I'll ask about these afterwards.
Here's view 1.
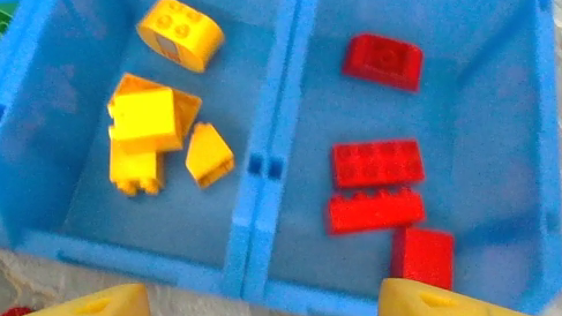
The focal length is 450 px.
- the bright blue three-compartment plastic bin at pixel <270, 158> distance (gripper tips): 5.6 inches.
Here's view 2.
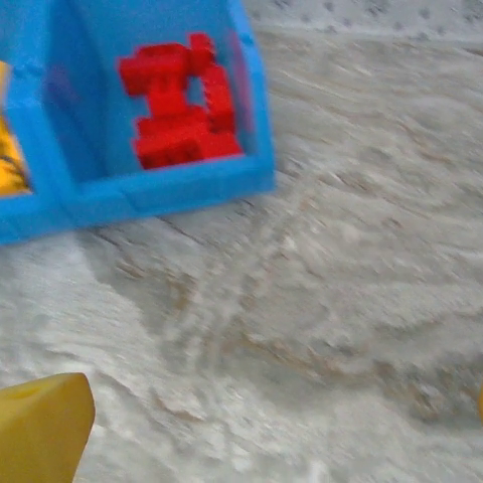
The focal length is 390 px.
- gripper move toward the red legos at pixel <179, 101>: Left: 3.6 inches, then up: 1.5 inches, then forward: 11.7 inches.
